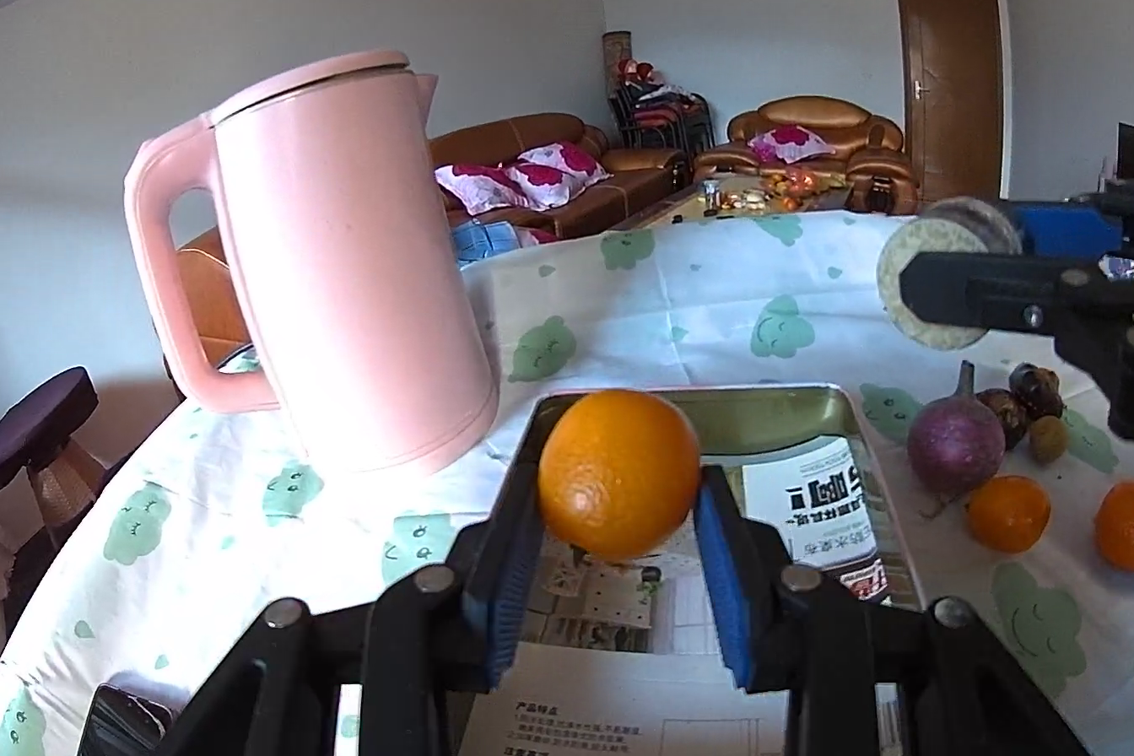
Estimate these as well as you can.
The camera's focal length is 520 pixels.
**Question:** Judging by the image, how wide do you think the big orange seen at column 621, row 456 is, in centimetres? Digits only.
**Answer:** 3

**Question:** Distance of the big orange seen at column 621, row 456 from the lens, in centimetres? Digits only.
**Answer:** 10

